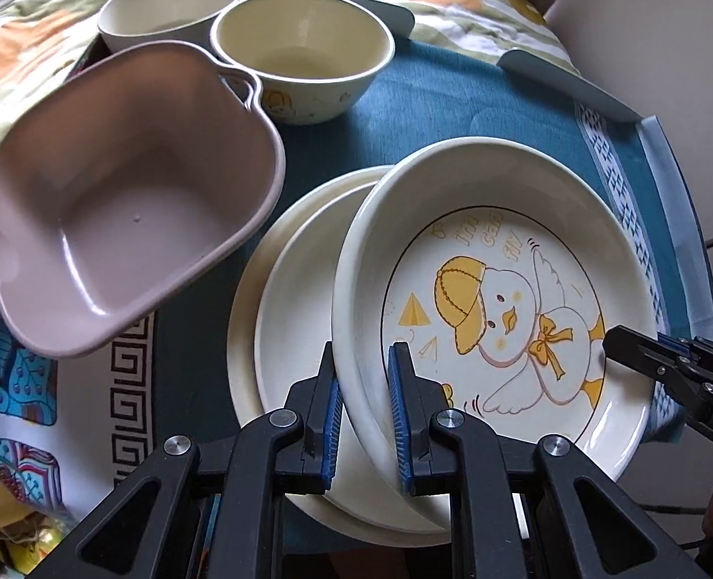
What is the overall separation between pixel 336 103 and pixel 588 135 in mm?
349

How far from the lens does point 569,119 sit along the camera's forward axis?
0.328 m

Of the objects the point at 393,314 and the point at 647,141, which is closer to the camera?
the point at 393,314

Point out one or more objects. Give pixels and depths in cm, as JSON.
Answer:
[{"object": "plain plate", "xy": [289, 325], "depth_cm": 14.8}, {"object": "duck plate", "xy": [498, 309], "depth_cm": 15.2}]

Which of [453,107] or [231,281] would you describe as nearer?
[231,281]

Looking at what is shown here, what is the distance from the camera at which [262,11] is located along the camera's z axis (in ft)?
0.586

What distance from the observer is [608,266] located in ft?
0.535

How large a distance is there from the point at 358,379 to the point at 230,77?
0.157m

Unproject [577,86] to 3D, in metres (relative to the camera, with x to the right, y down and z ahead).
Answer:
(0.276, -0.251, 0.312)

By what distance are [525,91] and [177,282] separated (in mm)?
395

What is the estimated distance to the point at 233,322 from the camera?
5.67 inches

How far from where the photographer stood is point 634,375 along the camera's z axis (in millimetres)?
140

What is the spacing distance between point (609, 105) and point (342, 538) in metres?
0.555

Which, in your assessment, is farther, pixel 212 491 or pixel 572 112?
pixel 572 112

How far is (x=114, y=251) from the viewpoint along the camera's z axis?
0.540 ft

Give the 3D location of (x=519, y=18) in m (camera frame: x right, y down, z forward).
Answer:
(0.495, -0.819, 0.722)

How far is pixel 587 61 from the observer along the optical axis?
2.584 feet

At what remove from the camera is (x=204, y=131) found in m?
0.168
